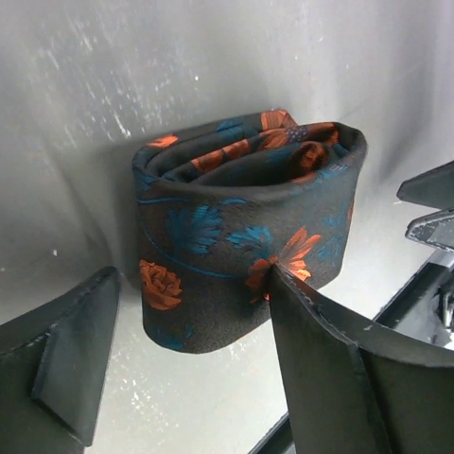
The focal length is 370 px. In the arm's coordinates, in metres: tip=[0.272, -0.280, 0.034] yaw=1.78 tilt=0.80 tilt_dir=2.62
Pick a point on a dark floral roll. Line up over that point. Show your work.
Dark floral roll: at (244, 194)
Going straight down, the gripper lands at: (191, 275)
Offset right in the image ≈ 0.002 m
Offset up in the image ≈ 0.037 m
Image right, in the arm's axes = (cos(yaw), sin(yaw)) = (cos(1.78), sin(1.78)) = (-0.208, 0.978)
Image up, in the arm's axes = (-sin(yaw), cos(yaw)) = (-0.978, -0.208)
Move = offset right * image right + offset up * image up = 0.002 * (-0.208, 0.978) + 0.037 * (-0.978, -0.208) = (-0.037, -0.006) m
Target = tip + move = (0.272, -0.280) + (-0.037, -0.006) = (0.235, -0.286) m
Length of the move = sqrt((-0.037)^2 + (-0.006)^2) = 0.037 m
Lined up before moving (within 0.02 m)? 0.037 >= 0.02, so no
